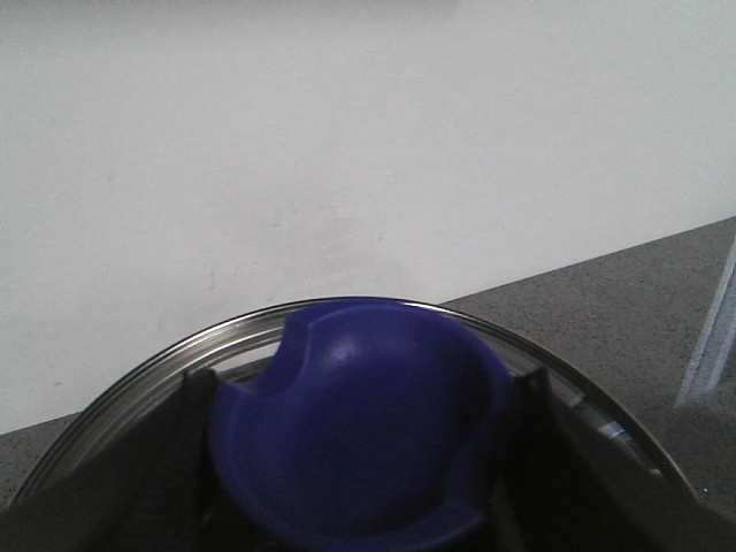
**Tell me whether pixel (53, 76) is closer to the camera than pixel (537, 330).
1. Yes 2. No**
1

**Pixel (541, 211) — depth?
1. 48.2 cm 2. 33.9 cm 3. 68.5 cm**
1

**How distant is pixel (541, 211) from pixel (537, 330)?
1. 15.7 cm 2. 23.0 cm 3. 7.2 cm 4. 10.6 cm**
4

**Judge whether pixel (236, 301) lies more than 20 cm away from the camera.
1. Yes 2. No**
1

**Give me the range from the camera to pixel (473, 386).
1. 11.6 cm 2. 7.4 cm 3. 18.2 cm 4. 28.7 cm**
1

